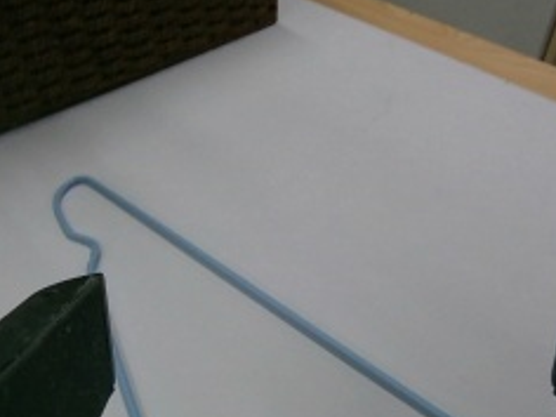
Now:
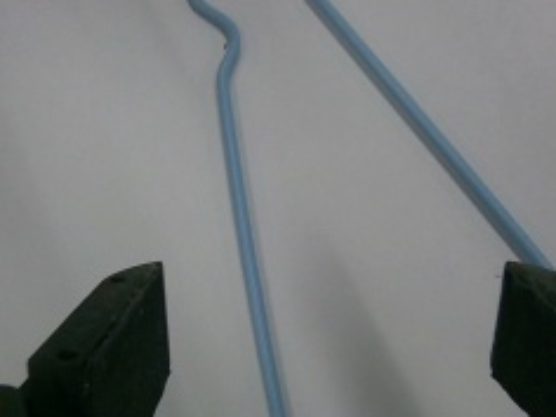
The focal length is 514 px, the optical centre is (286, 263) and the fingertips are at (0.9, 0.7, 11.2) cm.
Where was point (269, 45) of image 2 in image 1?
[124, 251]
